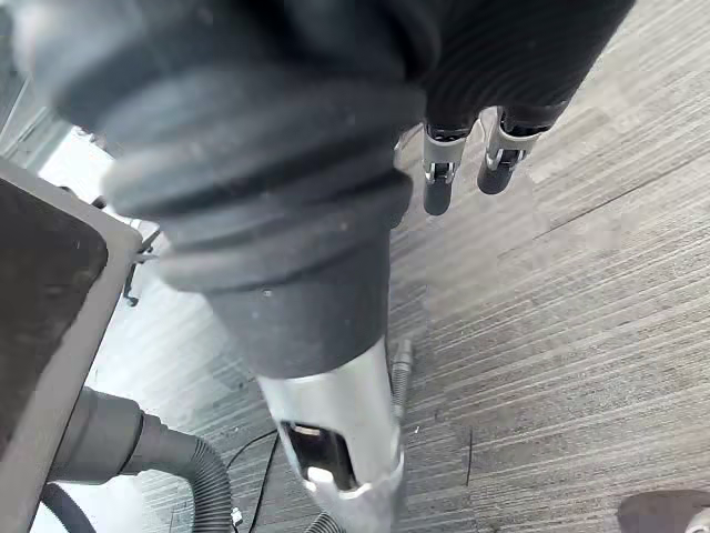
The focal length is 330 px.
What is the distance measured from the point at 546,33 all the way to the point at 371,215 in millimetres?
60

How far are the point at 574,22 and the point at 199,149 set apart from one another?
0.080m

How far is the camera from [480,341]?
615mm

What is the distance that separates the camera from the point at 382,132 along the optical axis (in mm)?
57

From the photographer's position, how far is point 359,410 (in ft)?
0.273

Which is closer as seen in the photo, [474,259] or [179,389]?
[474,259]

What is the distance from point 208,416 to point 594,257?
95.2 cm

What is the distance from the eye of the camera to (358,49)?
5.0cm

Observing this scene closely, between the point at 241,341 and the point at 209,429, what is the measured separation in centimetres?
95.4

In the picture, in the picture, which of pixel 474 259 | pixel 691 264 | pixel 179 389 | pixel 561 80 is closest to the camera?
pixel 561 80

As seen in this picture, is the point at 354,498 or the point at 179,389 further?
the point at 179,389

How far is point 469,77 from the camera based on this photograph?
0.267ft

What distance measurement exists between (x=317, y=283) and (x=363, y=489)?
74 mm

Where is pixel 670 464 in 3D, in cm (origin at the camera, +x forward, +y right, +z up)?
(42.9, 42.3, -24.1)

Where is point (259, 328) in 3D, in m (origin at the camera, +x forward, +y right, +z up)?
(0.066, -0.017, -0.009)

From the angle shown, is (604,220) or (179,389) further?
(179,389)

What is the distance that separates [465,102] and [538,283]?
59.7 centimetres

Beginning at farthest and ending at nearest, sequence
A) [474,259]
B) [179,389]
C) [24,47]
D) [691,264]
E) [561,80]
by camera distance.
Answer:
[179,389] > [474,259] > [691,264] > [561,80] > [24,47]

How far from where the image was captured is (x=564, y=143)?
0.660m

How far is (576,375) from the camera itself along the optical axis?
0.522 metres

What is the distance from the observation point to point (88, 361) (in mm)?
255

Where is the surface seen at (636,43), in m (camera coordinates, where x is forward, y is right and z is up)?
(0.651, 0.576, 0.475)

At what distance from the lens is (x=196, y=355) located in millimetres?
1020
